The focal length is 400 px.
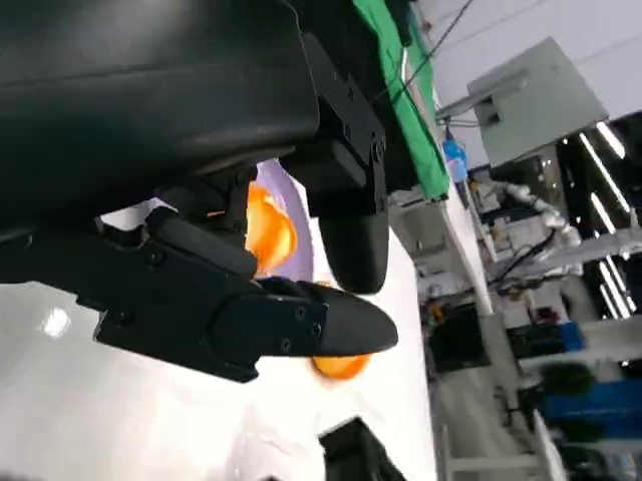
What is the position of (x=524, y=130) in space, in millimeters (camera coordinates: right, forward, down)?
(660, 1309, -373)

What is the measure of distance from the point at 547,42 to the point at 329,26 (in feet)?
3.677

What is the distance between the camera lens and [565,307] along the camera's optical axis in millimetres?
4367

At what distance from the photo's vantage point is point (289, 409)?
0.342 meters

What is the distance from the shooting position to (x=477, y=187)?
8.109 feet

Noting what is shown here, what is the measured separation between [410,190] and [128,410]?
921 mm

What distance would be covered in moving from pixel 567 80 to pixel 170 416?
5.034ft

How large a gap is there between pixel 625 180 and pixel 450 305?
2.514 m

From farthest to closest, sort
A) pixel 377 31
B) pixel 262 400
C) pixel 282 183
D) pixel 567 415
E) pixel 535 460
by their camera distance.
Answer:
pixel 567 415 → pixel 535 460 → pixel 377 31 → pixel 282 183 → pixel 262 400

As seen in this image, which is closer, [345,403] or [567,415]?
[345,403]

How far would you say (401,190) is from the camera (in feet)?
3.446

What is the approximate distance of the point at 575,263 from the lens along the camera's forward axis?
2.108m

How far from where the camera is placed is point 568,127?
1214 millimetres

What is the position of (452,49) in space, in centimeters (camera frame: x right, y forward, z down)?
(64.4, 199.6, -98.5)

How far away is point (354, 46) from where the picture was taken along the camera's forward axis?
79.3 cm

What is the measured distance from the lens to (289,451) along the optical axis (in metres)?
0.326

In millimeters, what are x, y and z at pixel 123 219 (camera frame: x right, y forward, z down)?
(-129, 251, -14)

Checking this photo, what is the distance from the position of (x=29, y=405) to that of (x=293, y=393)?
0.705ft

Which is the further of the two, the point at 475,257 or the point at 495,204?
the point at 495,204

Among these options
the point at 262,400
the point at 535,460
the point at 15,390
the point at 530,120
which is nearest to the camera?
the point at 15,390

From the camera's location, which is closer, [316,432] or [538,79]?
[316,432]

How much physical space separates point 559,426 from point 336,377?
16.170 ft

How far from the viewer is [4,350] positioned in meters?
0.177
